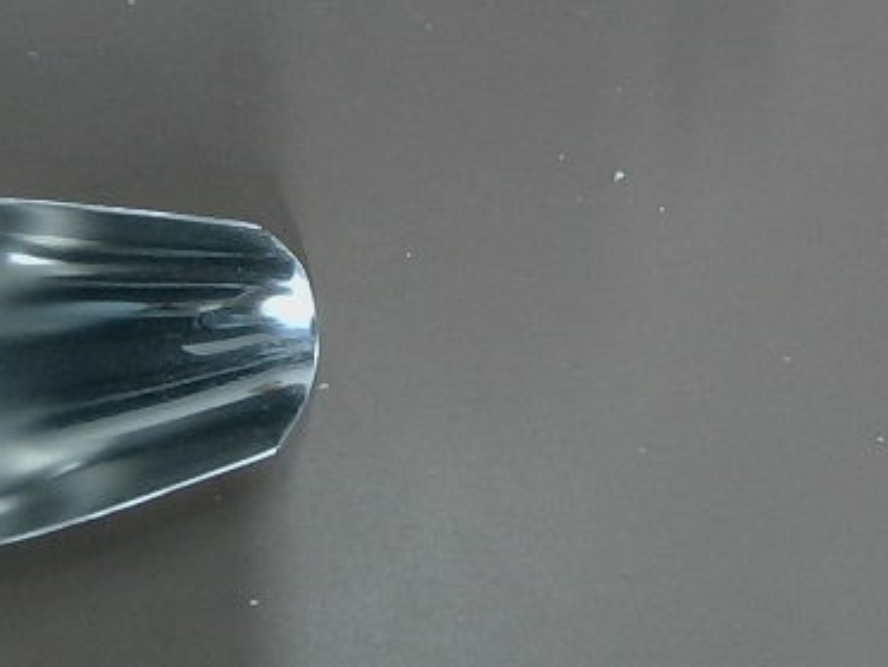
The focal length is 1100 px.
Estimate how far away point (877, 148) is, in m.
0.354
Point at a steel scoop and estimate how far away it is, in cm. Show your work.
Location: (29, 370)
Edge pixels: (35, 201), (35, 537)
Size in pixels = 537 - 201 = 336 px
True size ≈ 9.5 cm
Depth = focal length × true size / size in pixels = 1100 × 9.5 / 336 = 31.1 cm
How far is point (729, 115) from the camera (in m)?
0.351
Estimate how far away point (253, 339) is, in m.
0.337
